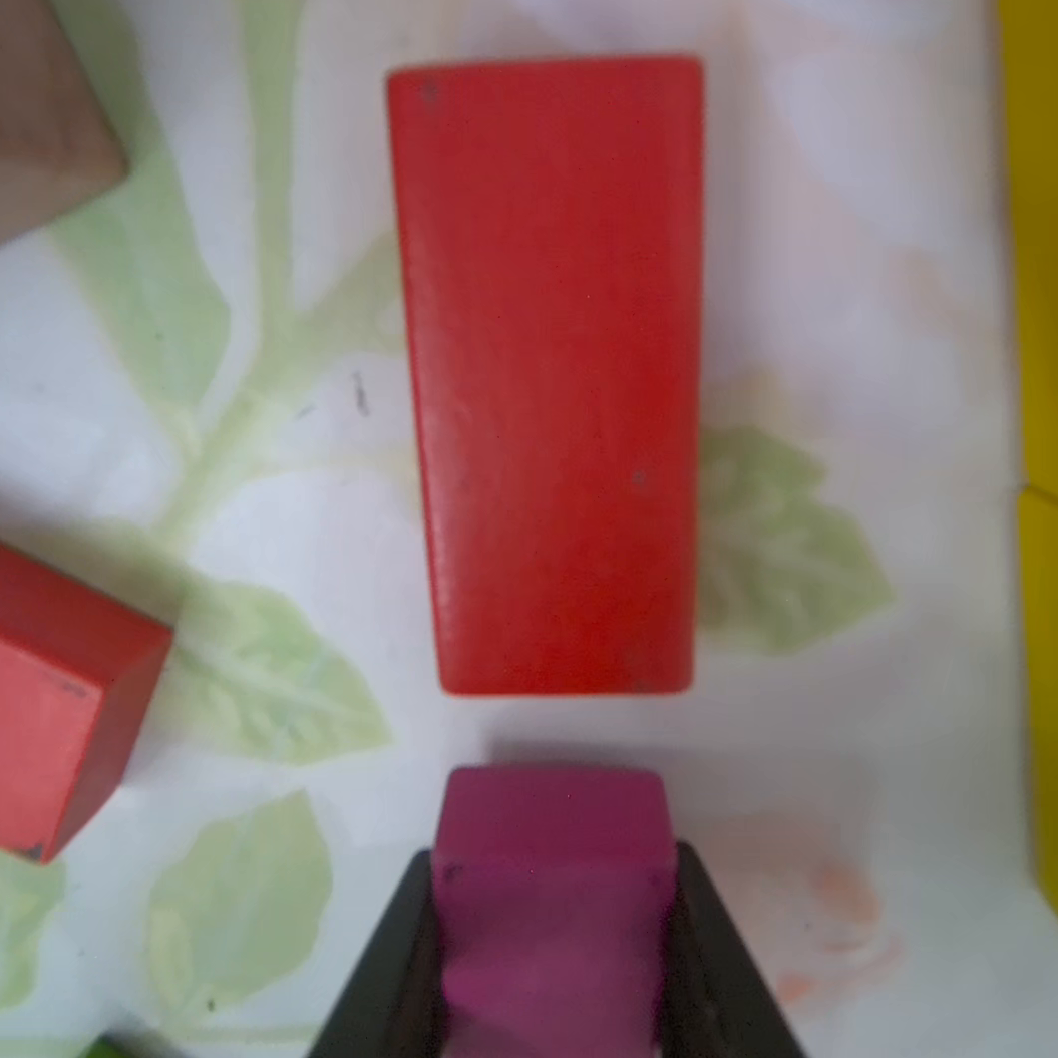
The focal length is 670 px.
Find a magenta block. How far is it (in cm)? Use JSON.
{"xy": [558, 840], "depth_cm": 8.2}
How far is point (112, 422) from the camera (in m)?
0.088
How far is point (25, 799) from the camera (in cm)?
8.7
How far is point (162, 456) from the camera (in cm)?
8.9
